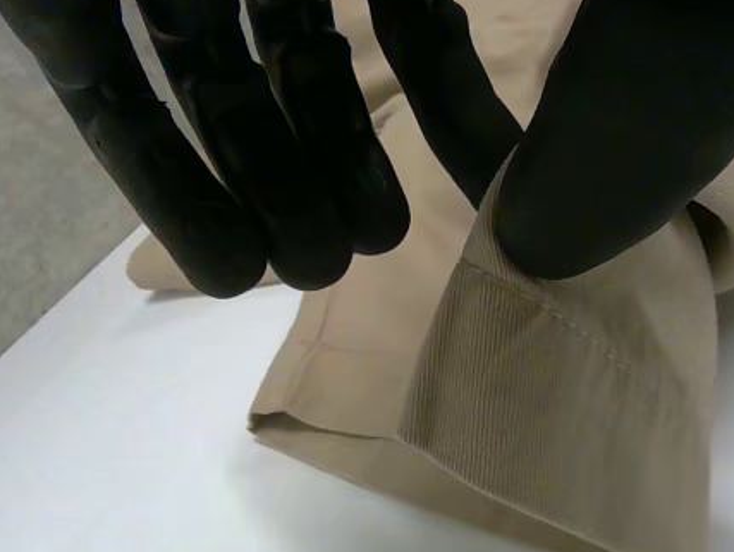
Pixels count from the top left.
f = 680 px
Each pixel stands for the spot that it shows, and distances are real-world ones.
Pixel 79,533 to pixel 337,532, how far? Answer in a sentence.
My estimate is 15.0 centimeters.
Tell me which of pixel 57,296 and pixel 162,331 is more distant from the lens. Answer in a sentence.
Pixel 57,296 is further.
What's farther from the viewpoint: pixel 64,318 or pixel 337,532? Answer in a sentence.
It's pixel 64,318.
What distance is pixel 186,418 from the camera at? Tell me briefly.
Roughly 33.4 centimeters.
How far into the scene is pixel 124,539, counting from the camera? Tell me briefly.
Depth: 28.4 centimeters.
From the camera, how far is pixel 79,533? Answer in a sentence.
Pixel 79,533 sits about 30.7 centimeters away.
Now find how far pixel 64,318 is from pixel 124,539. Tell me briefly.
Roughly 33.6 centimeters.
